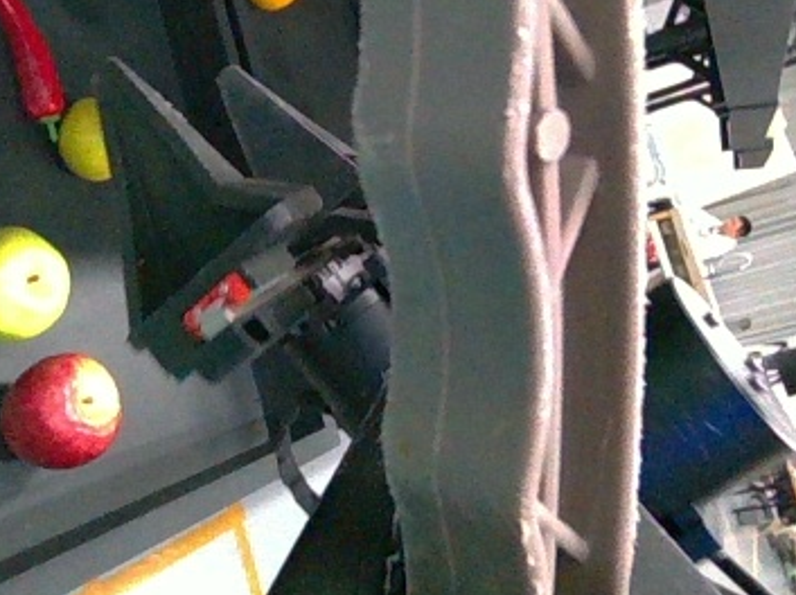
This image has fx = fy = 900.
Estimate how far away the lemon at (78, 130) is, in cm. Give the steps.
Physical size ≈ 6.2 cm
Edges: (74, 105), (88, 178)
Size in pixels = √((88 - 74)² + (178 - 105)²) = 74 px
Depth = focal length × physical size / size in pixels = 900 × 6.2 / 74 = 75.4 cm
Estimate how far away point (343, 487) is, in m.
0.079
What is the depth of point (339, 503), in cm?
7.7
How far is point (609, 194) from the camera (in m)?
0.067
